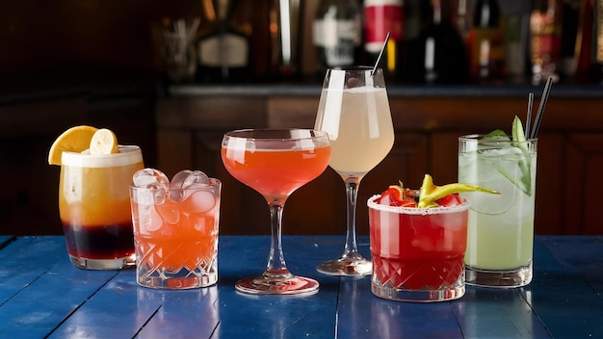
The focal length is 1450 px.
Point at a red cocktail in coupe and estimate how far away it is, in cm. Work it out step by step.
Position in the image: (275, 185)
Edge pixels: (275, 129), (277, 293)
Size in pixels = √((277 - 275)² + (293 - 129)²) = 164 px
Actual size ≈ 15.4 cm
Depth = focal length · actual size / size in pixels = 1450 · 15.4 / 164 = 136.2 cm
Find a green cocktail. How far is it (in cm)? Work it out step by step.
Position in the image: (499, 210)
Edge pixels: (497, 137), (501, 285)
Size in pixels = √((501 - 497)² + (285 - 137)²) = 148 px
Actual size ≈ 13.9 cm
Depth = focal length · actual size / size in pixels = 1450 · 13.9 / 148 = 136.2 cm
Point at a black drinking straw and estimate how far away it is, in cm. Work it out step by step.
Position in the image: (541, 107)
Edge pixels: (532, 138), (551, 77)
Size in pixels = √((551 - 532)² + (138 - 77)²) = 64 px
Actual size ≈ 5.9 cm
Depth = focal length · actual size / size in pixels = 1450 · 5.9 / 64 = 133.7 cm
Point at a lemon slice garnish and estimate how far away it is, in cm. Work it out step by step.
Position in the image: (70, 143)
Edge pixels: (48, 157), (94, 127)
Size in pixels = √((94 - 48)² + (157 - 127)²) = 55 px
Actual size ≈ 5.5 cm
Depth = focal length · actual size / size in pixels = 1450 · 5.5 / 55 = 145.0 cm
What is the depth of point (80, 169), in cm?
141.9
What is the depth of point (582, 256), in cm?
147.5
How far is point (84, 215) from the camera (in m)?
1.426
